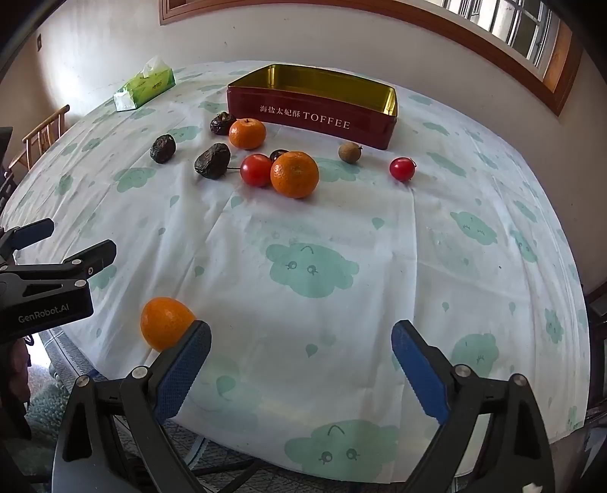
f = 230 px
<question>How far back from the lens is the point at (266, 248) (inches)? Number only.</question>
<answer>7</answer>
<question>Figure out whether the point at (365, 119) or the point at (368, 351) is nearer the camera.</question>
<answer>point at (368, 351)</answer>
<question>Tell me the distance from the camera to the point at (387, 105). (in inches) Number only.</question>
<answer>13</answer>
<question>Camera distance of the point at (166, 170) (inches)? Number only.</question>
<answer>9</answer>
